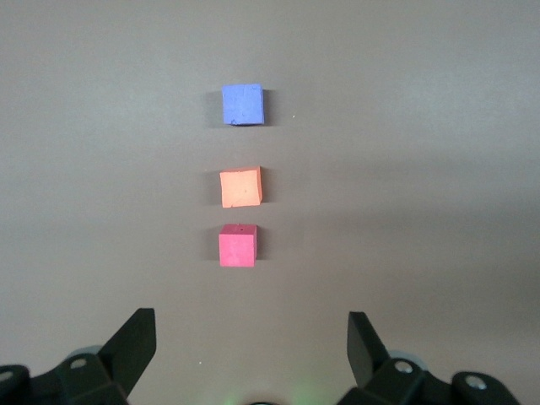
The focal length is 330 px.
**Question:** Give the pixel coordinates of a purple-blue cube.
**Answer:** (243, 105)

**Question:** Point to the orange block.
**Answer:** (240, 187)

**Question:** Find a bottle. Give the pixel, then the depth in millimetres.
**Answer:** I can't spot any bottle.

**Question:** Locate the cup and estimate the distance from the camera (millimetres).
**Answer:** The camera can't see the cup from here.

